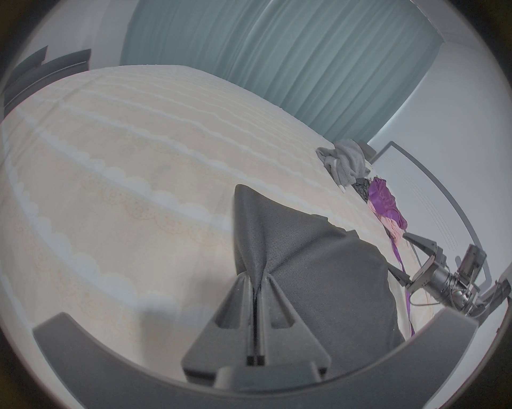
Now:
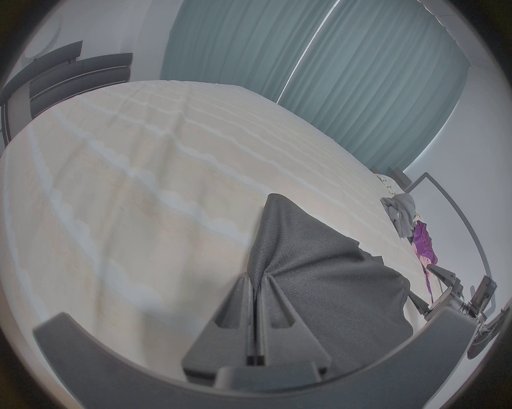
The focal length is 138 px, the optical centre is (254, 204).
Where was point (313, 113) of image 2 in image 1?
[264, 87]
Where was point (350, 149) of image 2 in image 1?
[307, 122]
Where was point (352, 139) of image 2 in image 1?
[308, 111]
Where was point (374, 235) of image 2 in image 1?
[250, 156]
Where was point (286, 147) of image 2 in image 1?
[163, 92]
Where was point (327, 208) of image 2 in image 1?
[157, 120]
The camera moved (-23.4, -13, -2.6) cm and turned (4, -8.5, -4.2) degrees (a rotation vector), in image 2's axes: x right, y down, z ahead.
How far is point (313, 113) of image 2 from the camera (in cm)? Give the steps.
Same point in image 1: (264, 87)
Lens distortion: too large to triangulate
Estimated depth ≈ 114.5 cm
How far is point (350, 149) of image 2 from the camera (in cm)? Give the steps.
Same point in image 1: (307, 122)
Lens distortion: too large to triangulate
Estimated depth ≈ 125.3 cm
